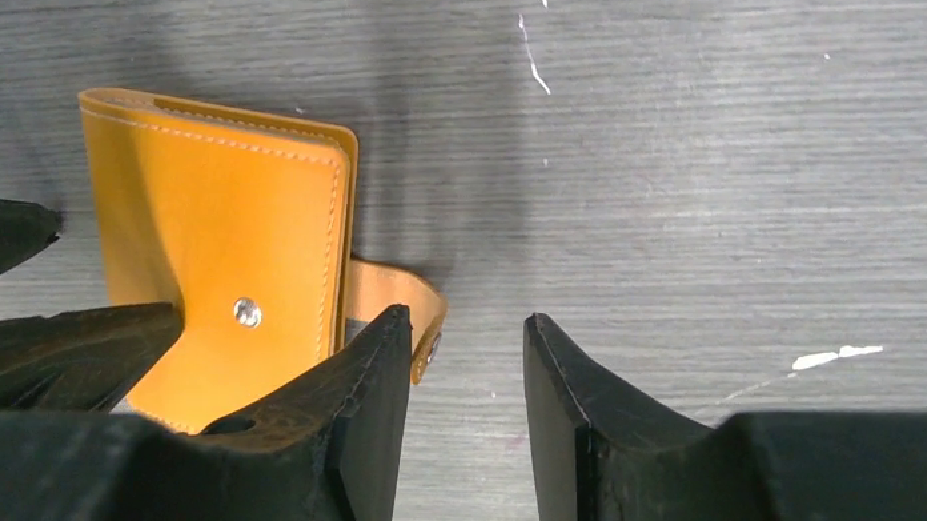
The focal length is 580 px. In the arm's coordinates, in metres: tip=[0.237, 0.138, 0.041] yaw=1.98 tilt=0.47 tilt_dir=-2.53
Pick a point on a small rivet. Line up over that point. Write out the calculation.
Small rivet: pixel (248, 313)
Where the gripper would land: (478, 269)
Error right in the picture ≈ -0.065 m
Error up in the picture ≈ -0.008 m
Picture right, in the arm's axes = (cos(yaw), sin(yaw)) = (cos(1.98), sin(1.98)) = (-0.398, 0.917)
Picture up, in the arm's axes = (-sin(yaw), cos(yaw)) = (-0.917, -0.398)
Move = error right × picture right + error up × picture up = -0.065 × (-0.398, 0.917) + (-0.008) × (-0.917, -0.398) = (0.033, -0.056) m
New position = tip + move = (0.237, 0.138) + (0.033, -0.056) = (0.270, 0.082) m
Distance to move = √(0.033² + (-0.056)²) = 0.065 m
Lined up to begin with (within 0.02 m)? 0.065 ≥ 0.02, so no
